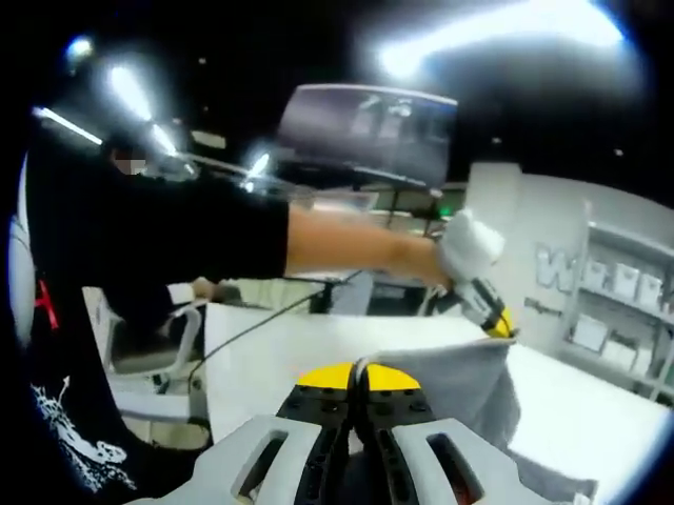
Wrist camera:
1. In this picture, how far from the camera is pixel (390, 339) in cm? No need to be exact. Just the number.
59
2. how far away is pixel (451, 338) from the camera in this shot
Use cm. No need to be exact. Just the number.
72
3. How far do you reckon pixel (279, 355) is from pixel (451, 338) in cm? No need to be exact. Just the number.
61
